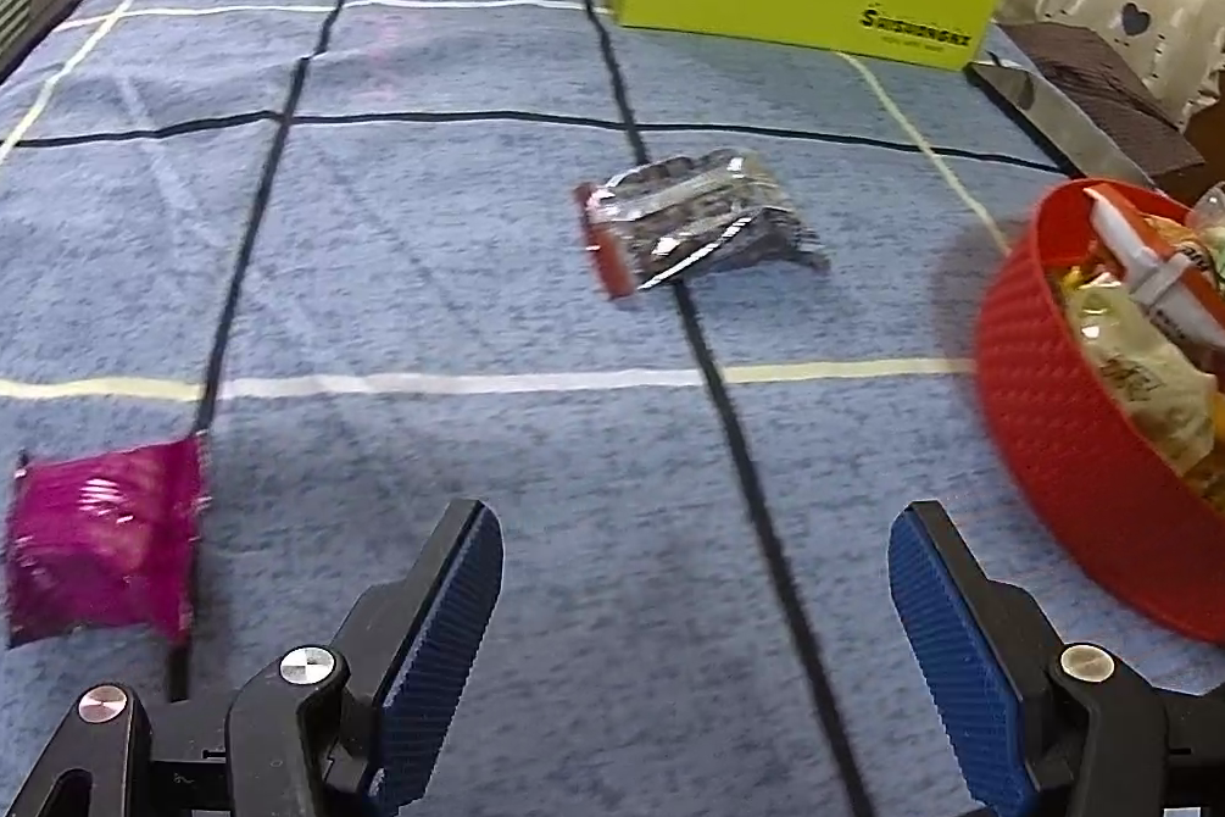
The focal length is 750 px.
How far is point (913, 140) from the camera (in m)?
0.406
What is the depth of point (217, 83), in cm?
31.1
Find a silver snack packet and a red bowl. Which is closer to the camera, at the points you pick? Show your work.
Silver snack packet: pixel (695, 228), depth ≈ 27.8 cm
Red bowl: pixel (1097, 470), depth ≈ 20.6 cm
Comparison: 20.6 < 27.8
Closer to the camera: red bowl
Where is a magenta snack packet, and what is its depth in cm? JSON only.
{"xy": [100, 557], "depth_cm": 12.9}
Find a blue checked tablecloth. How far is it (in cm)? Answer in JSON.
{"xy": [451, 262], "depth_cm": 26.0}
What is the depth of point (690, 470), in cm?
21.9
